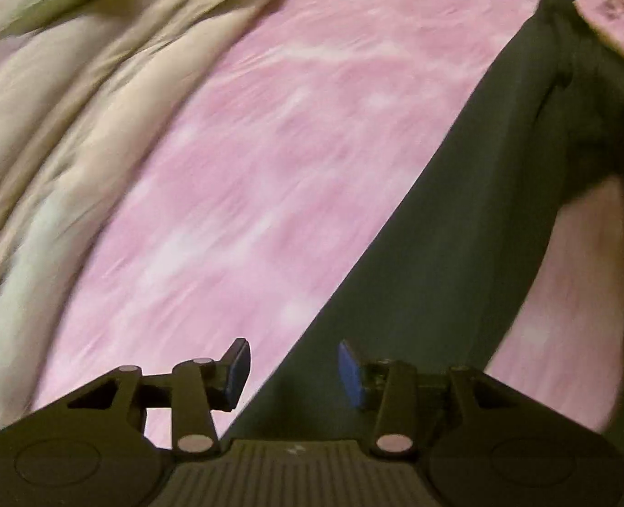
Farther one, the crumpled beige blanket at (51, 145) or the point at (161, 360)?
Of the crumpled beige blanket at (51, 145) and the point at (161, 360), the more remote from the camera is the crumpled beige blanket at (51, 145).

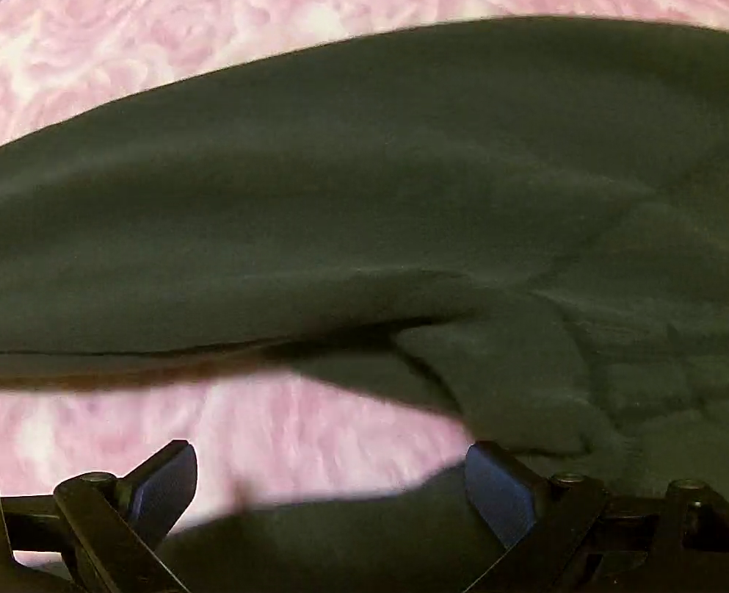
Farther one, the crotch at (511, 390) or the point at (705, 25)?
Of the crotch at (511, 390) and the point at (705, 25), the more remote from the camera is the point at (705, 25).

